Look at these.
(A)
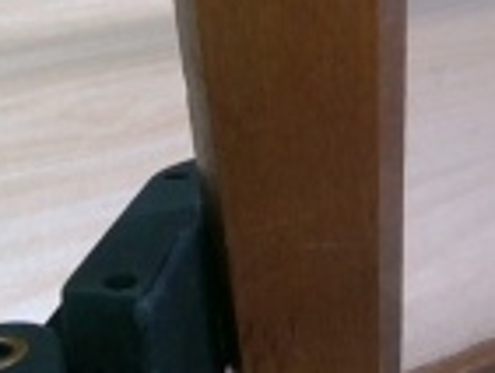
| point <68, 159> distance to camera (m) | 0.21 |
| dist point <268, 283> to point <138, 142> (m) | 0.15 |
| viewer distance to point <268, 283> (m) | 0.08 |
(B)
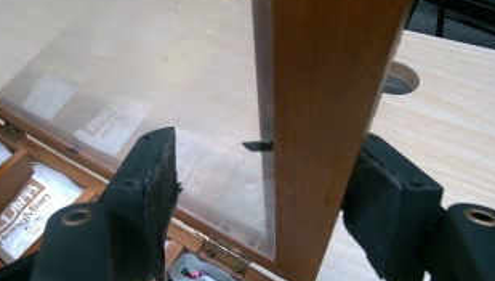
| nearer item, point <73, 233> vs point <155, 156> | point <73, 233> |
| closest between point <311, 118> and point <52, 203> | point <311, 118> |
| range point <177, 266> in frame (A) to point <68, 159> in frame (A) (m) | 0.15 |
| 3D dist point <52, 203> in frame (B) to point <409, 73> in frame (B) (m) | 0.32 |
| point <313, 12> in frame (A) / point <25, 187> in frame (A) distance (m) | 0.15 |
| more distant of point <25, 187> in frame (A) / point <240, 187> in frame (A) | point <25, 187> in frame (A) |
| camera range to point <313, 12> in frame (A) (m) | 0.07 |
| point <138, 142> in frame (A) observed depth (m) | 0.22 |
